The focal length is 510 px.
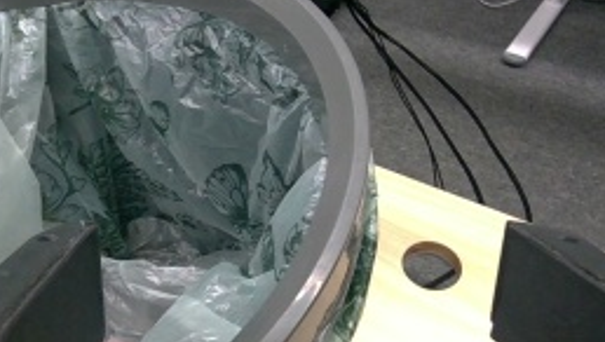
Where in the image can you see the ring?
(338, 167)

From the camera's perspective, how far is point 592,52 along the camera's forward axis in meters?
1.690

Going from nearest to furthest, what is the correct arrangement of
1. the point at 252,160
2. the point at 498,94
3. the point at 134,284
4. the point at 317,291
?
the point at 317,291
the point at 252,160
the point at 134,284
the point at 498,94

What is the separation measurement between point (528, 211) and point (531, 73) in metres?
0.544

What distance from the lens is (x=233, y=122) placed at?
240 millimetres

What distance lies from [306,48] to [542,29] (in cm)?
175.6

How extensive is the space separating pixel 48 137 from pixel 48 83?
0.029 meters

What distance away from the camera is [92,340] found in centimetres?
8.8

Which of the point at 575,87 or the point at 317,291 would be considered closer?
the point at 317,291

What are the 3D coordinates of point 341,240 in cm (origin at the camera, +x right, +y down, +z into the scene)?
(0.9, 1.8, 12.9)

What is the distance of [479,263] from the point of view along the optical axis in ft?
1.472

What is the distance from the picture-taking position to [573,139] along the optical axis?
1439 millimetres

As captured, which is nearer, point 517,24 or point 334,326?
point 334,326

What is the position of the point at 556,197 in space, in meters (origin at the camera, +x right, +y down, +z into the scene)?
(0.619, 0.069, 1.306)

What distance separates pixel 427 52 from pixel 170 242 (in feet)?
4.977

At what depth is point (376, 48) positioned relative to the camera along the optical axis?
5.738ft

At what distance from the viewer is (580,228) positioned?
4.070 feet

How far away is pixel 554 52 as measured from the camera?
1.697 meters
